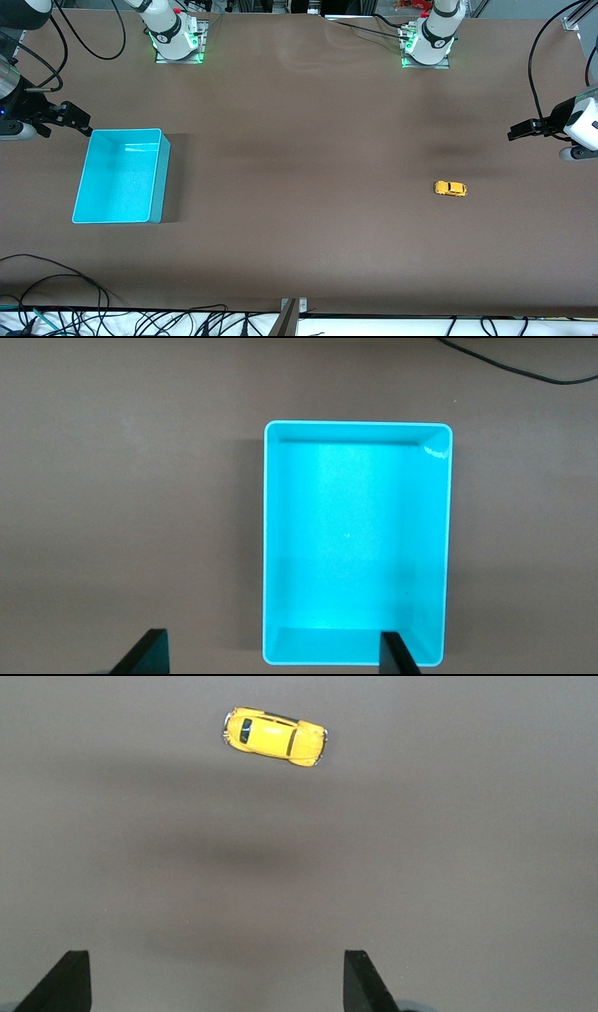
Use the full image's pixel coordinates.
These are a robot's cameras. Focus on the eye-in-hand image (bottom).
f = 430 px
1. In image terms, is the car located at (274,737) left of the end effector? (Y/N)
N
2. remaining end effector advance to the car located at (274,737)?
It's 0.296m.
